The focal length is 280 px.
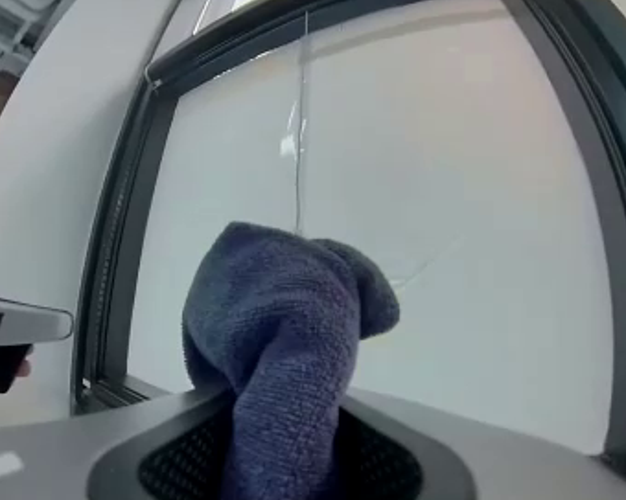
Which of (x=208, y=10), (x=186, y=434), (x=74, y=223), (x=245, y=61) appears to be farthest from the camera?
(x=208, y=10)

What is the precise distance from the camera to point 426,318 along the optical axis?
0.999ft

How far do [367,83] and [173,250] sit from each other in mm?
468

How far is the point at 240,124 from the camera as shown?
20.59 inches

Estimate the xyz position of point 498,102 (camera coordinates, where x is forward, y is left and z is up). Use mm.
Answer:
(326, -259, 203)

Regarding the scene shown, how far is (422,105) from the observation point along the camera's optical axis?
0.373 metres

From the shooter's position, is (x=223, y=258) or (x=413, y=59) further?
(x=413, y=59)

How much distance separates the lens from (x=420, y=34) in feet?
1.324

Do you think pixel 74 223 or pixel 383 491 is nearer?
pixel 383 491

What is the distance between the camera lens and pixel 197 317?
10.0 cm

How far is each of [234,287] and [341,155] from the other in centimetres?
35.3

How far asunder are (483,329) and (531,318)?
0.177ft

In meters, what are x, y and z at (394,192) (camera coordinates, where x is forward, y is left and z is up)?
(0.359, -0.108, 0.076)

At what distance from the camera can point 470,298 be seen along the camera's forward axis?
11.41 inches

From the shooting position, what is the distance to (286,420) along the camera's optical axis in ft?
0.230

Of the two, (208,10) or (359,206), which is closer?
(359,206)

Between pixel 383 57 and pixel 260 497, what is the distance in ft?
1.823

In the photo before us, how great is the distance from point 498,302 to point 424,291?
83mm

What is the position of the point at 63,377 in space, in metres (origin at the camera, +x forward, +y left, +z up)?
(0.430, 0.530, -0.278)

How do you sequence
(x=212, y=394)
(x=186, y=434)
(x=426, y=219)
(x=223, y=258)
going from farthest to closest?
(x=426, y=219)
(x=223, y=258)
(x=212, y=394)
(x=186, y=434)

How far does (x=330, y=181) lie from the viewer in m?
0.403

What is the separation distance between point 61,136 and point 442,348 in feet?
2.659

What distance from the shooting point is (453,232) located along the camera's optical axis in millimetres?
315
